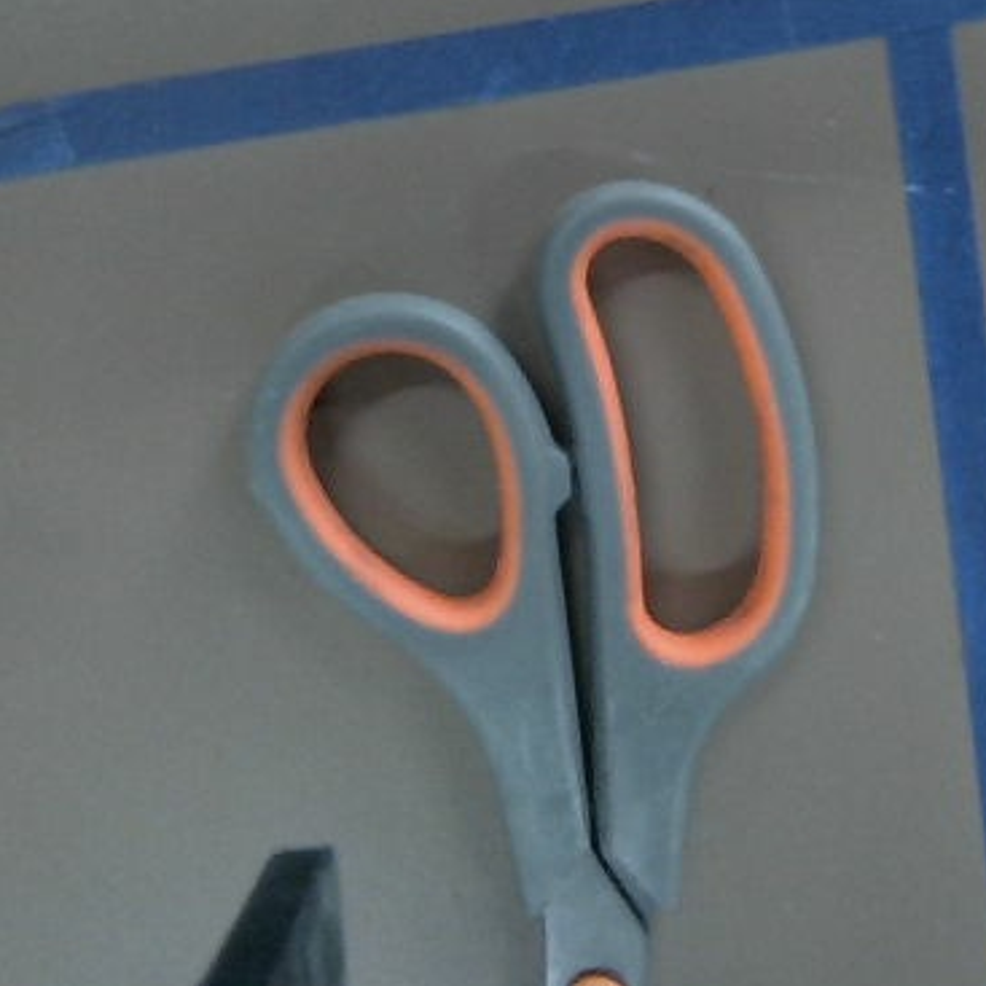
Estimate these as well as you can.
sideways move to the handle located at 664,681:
left by 0.3 cm
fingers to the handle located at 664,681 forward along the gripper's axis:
2.3 cm
